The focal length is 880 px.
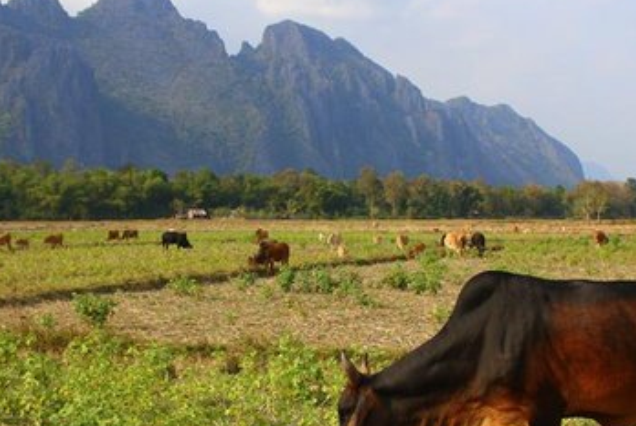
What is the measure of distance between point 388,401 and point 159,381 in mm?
5547

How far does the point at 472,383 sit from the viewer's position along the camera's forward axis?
21.8ft

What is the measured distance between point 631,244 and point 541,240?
565 cm

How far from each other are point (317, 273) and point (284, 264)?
650 cm

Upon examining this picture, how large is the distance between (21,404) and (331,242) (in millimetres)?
34780

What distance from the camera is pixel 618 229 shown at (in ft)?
226

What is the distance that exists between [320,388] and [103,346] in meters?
4.35

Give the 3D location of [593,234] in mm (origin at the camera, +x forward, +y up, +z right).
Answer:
(57225, -1447, 18193)

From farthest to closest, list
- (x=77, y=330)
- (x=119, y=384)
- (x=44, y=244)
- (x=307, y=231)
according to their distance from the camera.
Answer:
(x=307, y=231)
(x=44, y=244)
(x=77, y=330)
(x=119, y=384)

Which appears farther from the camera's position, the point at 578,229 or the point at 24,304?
the point at 578,229

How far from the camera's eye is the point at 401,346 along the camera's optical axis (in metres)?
15.3

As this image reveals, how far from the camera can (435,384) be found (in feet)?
22.0

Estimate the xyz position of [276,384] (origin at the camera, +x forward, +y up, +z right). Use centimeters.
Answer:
(1065, -211, -50)

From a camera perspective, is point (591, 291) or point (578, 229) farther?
point (578, 229)

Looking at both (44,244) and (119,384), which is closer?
(119,384)

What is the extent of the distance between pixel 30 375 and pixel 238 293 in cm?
1410

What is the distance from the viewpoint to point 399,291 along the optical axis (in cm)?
2471

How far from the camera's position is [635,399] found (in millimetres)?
6566

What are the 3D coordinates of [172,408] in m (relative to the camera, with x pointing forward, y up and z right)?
(9.94, -2.23, -1.65)

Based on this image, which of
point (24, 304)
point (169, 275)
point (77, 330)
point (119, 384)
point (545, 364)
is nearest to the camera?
point (545, 364)

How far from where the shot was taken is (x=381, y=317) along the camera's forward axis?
19346mm

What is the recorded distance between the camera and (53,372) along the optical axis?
12124 millimetres

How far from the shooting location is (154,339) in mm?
16460
